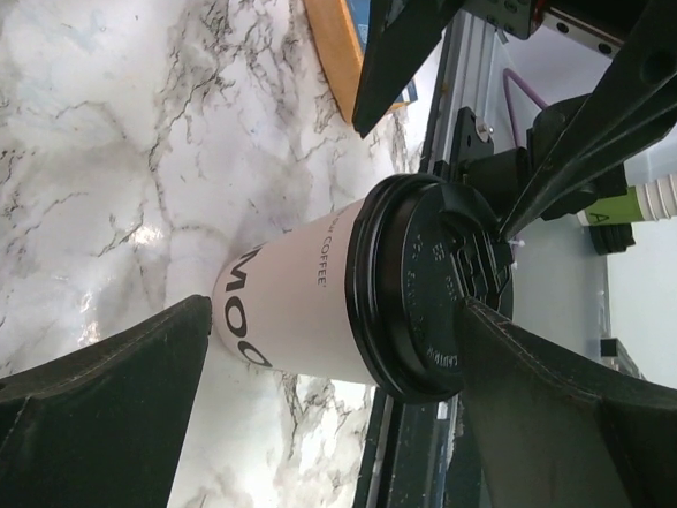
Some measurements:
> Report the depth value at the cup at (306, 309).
The depth is 0.171 meters.
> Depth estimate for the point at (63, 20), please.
The camera is 0.199 meters from the point at (63, 20).
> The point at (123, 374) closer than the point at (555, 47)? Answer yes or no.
Yes.
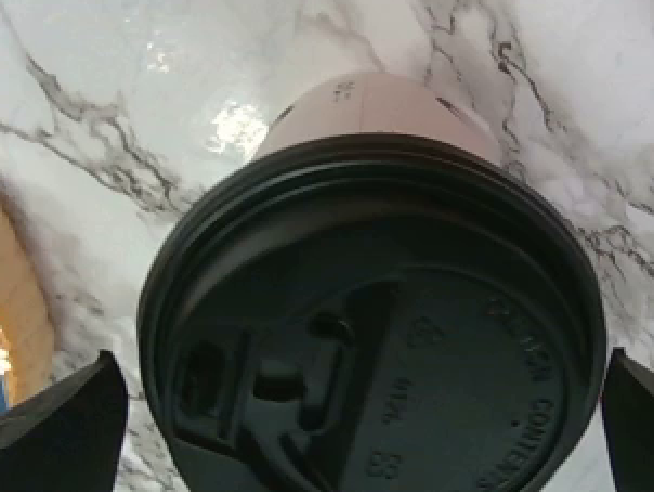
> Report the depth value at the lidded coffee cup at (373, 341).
The depth is 0.146 meters.
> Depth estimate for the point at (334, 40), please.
The camera is 0.246 meters from the point at (334, 40).
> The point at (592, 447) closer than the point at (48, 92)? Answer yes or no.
No.
